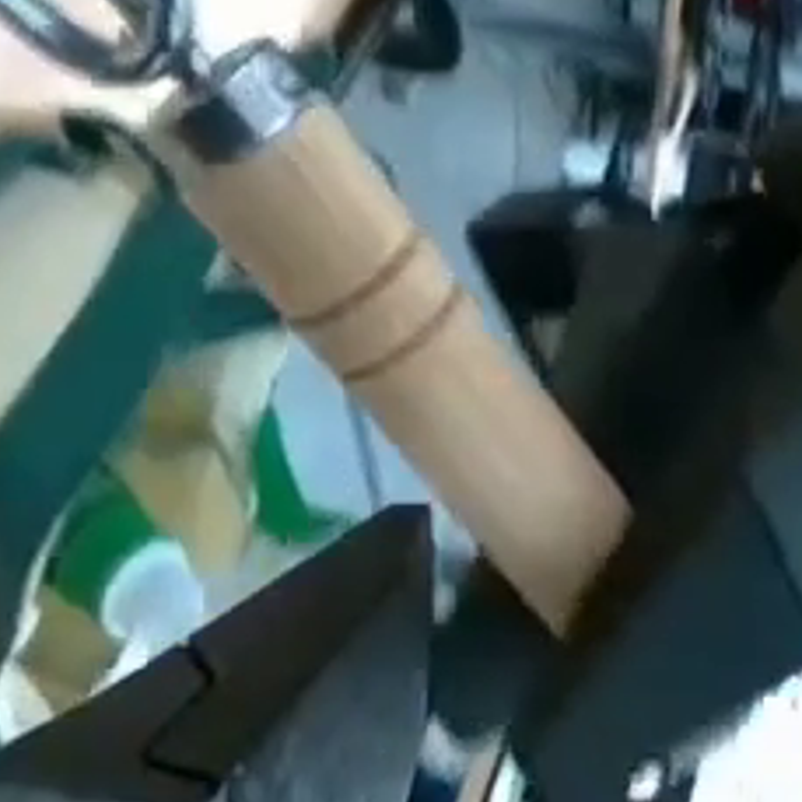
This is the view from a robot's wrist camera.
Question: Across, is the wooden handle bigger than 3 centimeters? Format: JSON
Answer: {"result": false}

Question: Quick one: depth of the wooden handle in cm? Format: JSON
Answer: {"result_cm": 10.0}

